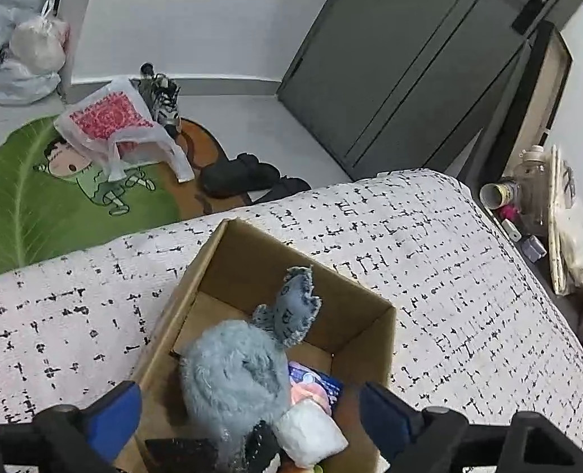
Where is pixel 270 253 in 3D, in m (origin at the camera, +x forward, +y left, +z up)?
(0.317, 0.016, -0.012)

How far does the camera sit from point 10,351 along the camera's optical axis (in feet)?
0.776

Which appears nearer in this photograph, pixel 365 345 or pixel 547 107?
pixel 365 345

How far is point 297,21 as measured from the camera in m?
1.459

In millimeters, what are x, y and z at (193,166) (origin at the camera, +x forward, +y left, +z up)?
(1168, 275, 203)

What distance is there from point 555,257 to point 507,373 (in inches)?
18.32

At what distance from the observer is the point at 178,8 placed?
3.675 ft

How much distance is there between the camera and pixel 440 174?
2.566ft

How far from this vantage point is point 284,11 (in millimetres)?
1379

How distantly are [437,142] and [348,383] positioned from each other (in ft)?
3.820

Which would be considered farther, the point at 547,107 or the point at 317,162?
the point at 317,162

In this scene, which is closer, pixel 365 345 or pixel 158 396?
pixel 158 396

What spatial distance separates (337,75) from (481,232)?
102.2 centimetres

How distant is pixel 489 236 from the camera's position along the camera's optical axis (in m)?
0.715

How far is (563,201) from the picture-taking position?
84.4 cm

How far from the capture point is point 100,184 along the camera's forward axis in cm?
95.3

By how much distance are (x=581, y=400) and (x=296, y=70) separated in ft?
5.002

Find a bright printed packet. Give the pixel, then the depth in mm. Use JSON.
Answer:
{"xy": [313, 380], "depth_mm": 315}

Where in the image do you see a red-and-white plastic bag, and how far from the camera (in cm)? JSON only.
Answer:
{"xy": [113, 124], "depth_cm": 98.8}
